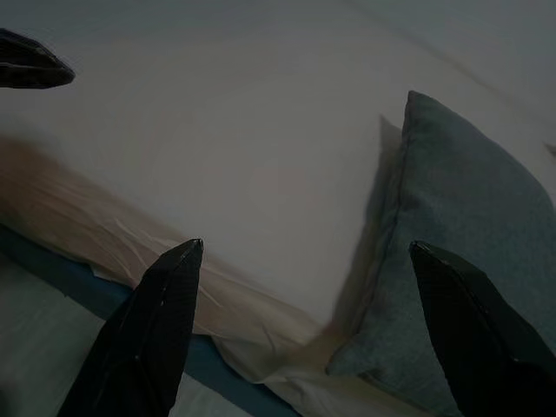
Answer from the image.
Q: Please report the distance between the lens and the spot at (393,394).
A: 264 mm
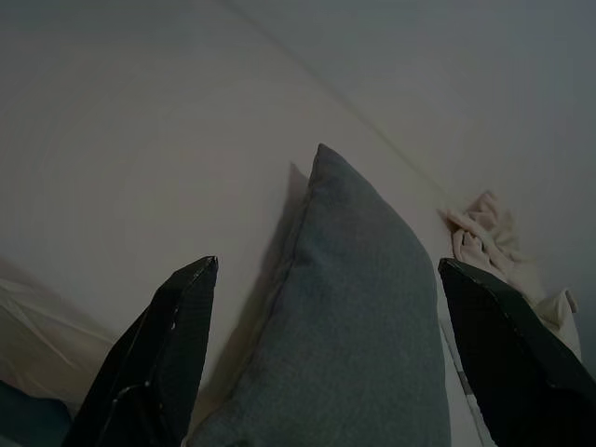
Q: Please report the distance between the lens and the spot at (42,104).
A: 410 mm
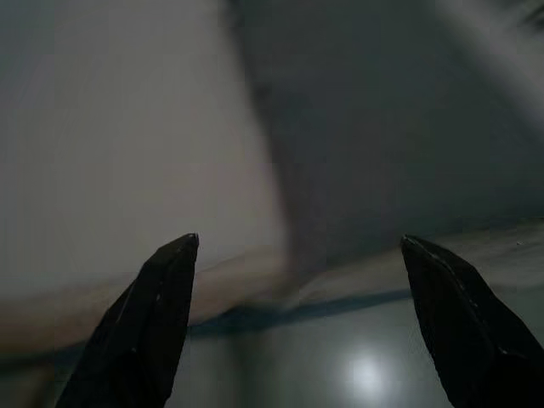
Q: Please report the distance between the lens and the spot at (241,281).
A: 368 mm
